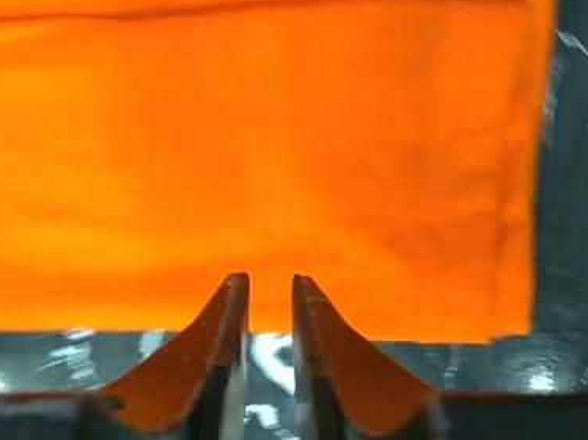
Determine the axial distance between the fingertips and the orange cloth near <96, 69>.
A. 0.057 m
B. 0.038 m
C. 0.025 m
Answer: A
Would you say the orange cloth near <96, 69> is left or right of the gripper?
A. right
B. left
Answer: B
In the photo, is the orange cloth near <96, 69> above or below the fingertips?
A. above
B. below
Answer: A
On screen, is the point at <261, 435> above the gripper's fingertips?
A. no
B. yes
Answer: A
